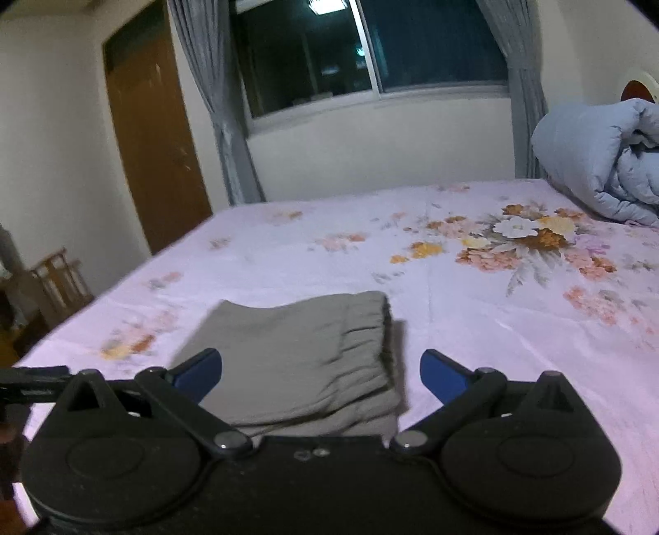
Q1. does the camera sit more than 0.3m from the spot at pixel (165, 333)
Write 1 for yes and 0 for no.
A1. 1

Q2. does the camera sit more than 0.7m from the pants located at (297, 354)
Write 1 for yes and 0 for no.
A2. 0

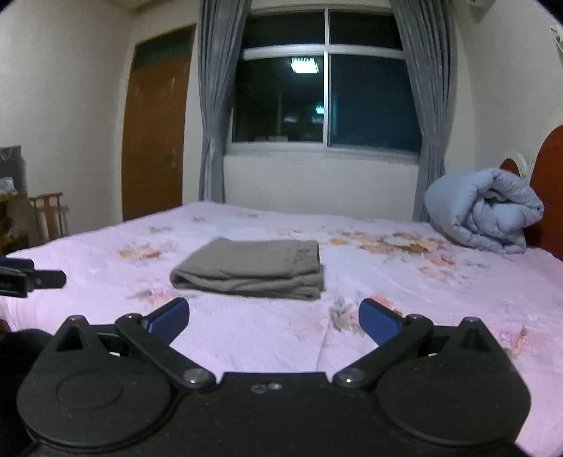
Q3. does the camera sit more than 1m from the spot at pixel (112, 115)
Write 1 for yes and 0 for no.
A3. 1

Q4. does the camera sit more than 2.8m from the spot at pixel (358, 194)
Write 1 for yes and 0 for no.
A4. 0

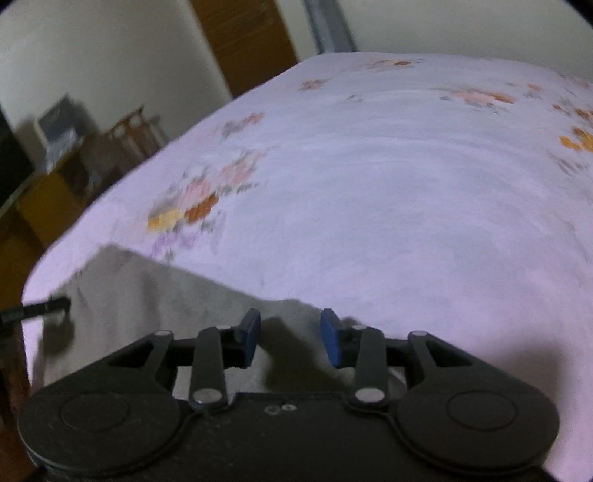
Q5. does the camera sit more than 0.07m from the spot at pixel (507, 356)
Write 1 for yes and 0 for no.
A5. 1

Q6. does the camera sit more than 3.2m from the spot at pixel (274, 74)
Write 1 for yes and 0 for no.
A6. 0

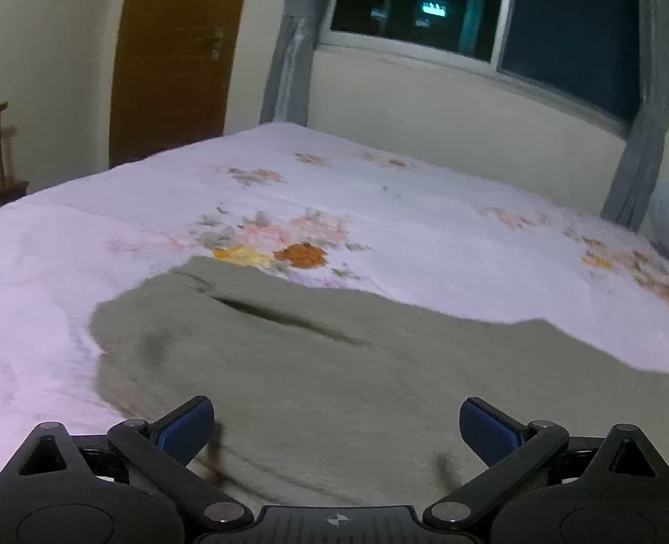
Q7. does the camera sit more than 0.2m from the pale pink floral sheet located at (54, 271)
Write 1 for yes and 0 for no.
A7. 1

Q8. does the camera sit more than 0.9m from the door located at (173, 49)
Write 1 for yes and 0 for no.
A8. 1

